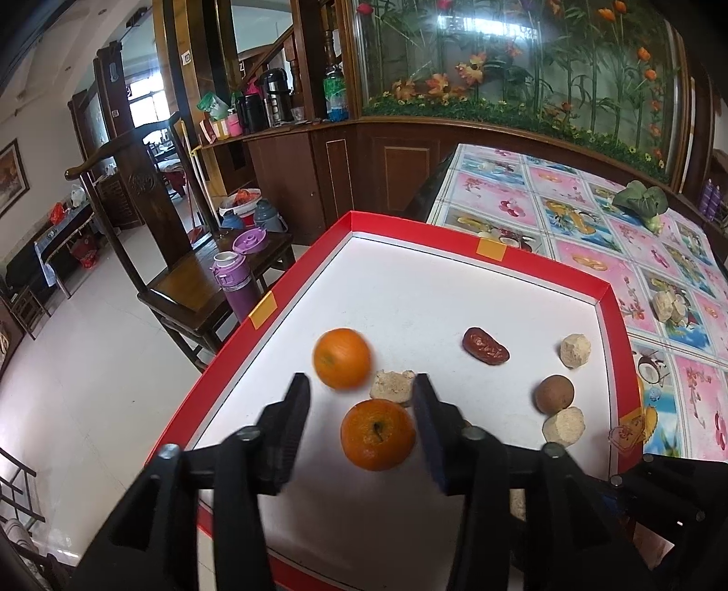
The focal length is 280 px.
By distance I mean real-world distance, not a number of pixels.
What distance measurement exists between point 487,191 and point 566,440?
363 millimetres

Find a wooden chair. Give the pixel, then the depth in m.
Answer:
(190,282), 0.714 m

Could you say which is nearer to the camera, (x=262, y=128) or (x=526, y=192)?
(x=526, y=192)

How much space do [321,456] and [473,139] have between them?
1320mm

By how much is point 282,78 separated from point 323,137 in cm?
57.4

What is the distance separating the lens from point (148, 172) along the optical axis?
0.624m

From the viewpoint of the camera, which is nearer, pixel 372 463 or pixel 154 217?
pixel 372 463

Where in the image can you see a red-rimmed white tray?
[482,248]

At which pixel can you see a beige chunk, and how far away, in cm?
(391,387), 14.0 cm

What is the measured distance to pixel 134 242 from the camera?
2201 mm

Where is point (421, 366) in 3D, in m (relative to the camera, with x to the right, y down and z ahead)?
(0.036, 0.036, 0.165)

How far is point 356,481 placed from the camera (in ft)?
0.394

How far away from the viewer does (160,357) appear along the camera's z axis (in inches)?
44.06

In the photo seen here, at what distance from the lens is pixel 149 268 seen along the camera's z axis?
1750mm

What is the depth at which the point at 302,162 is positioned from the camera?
1.259 meters

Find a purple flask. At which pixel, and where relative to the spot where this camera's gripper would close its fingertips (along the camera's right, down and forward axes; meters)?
(234, 284), offset (-0.205, -0.071, 0.290)

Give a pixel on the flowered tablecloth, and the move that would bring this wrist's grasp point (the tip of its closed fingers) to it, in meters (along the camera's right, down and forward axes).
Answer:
[592, 200], offset (0.441, -0.239, 0.240)

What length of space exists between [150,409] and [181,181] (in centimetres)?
299.0

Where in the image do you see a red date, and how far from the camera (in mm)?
(485, 347), 157 mm

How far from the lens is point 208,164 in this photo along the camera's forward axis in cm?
151.4

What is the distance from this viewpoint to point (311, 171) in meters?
1.282

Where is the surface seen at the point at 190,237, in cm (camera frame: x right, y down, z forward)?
(-130.7, -53.6, 181.6)

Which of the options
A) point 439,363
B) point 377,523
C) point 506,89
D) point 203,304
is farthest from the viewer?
point 506,89
